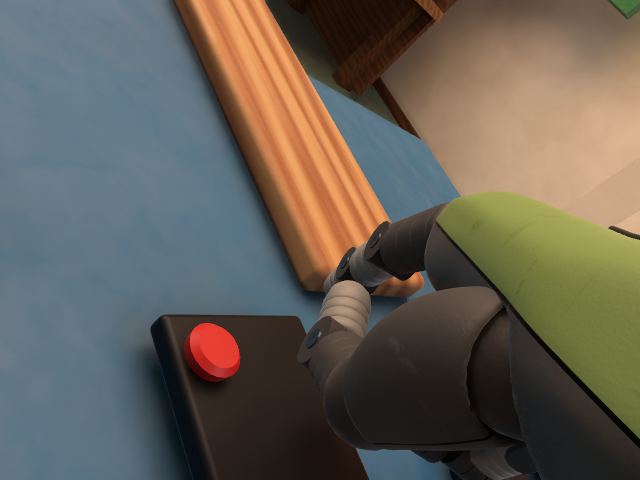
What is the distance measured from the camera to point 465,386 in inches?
3.40

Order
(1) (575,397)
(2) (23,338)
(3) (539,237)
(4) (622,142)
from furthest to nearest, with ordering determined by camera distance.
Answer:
1. (4) (622,142)
2. (2) (23,338)
3. (3) (539,237)
4. (1) (575,397)

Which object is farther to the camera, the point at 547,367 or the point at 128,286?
the point at 128,286

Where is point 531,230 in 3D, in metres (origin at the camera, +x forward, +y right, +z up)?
(0.096, 0.039, 0.002)

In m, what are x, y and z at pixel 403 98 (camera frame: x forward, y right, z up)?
(4.303, 0.686, 1.162)

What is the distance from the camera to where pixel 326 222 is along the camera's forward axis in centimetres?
41.2

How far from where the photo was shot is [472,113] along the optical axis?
3.909 metres

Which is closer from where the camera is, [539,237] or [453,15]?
[539,237]

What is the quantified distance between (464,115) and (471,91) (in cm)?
18.4

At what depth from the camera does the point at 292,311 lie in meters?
0.358

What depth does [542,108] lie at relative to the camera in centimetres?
359.4

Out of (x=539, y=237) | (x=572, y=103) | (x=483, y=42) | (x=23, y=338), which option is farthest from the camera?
(x=483, y=42)

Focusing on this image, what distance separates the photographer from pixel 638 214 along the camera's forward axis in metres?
1.417

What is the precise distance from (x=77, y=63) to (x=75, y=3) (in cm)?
7.8

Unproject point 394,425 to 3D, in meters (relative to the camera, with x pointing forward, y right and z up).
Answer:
(0.102, 0.014, -0.036)

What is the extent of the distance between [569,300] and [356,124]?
2.229 ft

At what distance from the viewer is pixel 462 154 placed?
392.0cm

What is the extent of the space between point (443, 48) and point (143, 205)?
4232mm

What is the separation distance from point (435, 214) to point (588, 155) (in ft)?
12.098

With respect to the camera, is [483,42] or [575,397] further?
[483,42]

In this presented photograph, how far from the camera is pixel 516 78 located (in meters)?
3.732

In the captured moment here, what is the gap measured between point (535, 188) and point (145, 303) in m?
3.656

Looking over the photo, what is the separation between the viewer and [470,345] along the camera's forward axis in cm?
8.7
